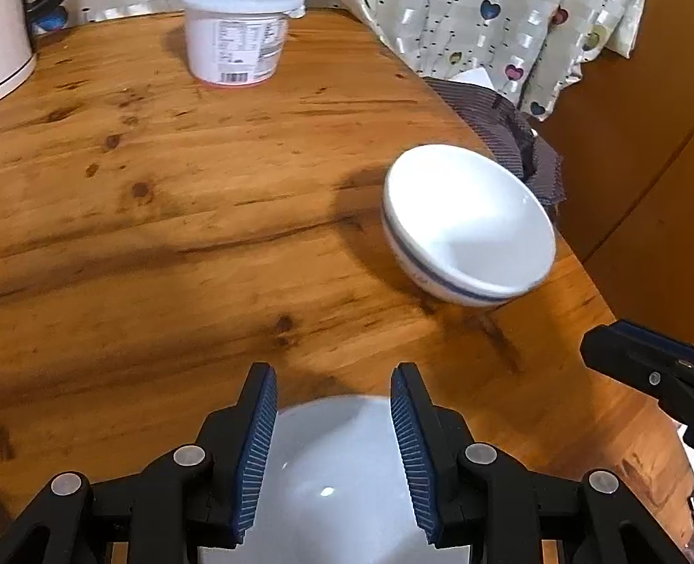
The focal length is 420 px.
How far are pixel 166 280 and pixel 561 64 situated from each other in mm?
893

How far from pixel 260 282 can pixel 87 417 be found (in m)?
0.126

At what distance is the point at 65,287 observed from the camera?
0.206m

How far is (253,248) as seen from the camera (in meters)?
0.256

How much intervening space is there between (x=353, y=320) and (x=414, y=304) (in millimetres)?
43

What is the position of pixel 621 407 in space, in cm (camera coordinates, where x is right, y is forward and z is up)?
(20.6, 25.4, -9.5)

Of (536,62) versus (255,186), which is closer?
(255,186)

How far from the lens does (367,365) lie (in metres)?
0.230

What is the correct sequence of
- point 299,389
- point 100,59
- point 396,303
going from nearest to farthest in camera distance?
1. point 299,389
2. point 396,303
3. point 100,59

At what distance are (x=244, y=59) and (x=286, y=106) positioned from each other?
0.194 ft

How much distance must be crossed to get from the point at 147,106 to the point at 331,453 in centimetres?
31.7

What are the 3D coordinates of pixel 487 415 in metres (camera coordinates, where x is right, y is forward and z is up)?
(0.084, 0.230, -0.079)

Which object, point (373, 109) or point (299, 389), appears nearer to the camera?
point (299, 389)

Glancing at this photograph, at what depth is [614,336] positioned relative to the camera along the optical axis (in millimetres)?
148

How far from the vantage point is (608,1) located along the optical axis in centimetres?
57.7

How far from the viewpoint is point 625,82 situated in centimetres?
69.5

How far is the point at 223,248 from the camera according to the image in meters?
0.251

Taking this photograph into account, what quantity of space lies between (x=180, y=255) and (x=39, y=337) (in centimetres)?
10.1

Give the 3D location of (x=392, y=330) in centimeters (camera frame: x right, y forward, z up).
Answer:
(2.7, 24.8, -2.9)

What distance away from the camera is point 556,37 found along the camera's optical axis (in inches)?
27.29

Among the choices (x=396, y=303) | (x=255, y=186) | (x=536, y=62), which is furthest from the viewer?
(x=536, y=62)

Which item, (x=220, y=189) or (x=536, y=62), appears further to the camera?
(x=536, y=62)

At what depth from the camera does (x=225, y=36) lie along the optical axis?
0.299 meters
